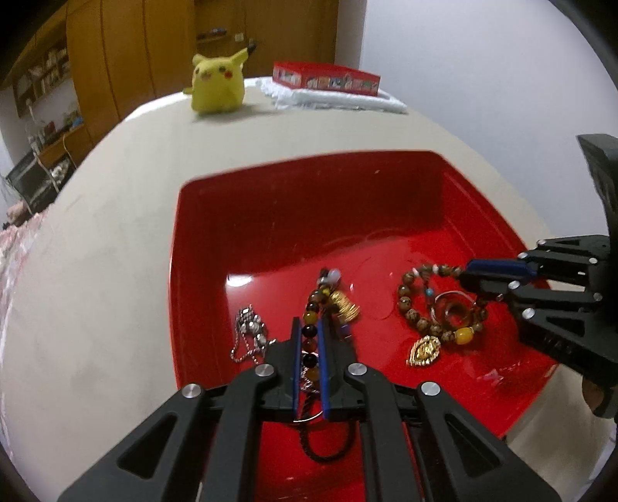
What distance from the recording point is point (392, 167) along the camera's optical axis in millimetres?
211

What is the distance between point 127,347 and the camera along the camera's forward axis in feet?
0.468

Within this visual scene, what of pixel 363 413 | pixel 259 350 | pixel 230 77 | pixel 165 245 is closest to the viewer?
pixel 363 413

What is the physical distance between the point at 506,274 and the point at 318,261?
6.03 inches

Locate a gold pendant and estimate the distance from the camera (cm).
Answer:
(423, 349), 15.3 cm

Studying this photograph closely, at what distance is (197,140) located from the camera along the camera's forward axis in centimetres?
34.5

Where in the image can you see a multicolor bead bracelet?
[310,309]

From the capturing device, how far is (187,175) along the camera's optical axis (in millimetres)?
278

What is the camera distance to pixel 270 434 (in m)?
0.121

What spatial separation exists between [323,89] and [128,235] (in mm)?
534

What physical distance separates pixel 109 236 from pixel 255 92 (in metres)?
0.599

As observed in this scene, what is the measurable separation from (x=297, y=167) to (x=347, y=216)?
7.3 centimetres

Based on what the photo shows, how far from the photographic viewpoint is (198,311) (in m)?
0.136

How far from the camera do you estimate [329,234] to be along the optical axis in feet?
0.723

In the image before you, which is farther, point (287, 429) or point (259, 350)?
point (259, 350)

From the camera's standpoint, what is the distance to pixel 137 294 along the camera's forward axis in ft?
0.564

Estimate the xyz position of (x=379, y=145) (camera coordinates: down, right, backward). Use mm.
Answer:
(-199, 118, -354)

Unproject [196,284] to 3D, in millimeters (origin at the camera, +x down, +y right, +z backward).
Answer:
(14, -76, -146)

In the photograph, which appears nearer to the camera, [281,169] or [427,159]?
[281,169]
